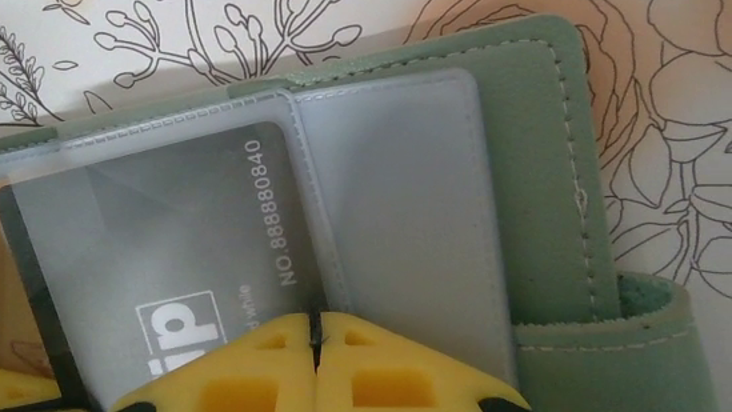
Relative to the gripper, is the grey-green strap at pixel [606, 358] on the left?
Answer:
no
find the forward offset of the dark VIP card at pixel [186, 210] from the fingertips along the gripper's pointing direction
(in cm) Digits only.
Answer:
1.2
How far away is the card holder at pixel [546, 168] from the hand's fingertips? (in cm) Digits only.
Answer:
4.9
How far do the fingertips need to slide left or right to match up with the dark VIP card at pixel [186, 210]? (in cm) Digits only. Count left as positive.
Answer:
+2.4
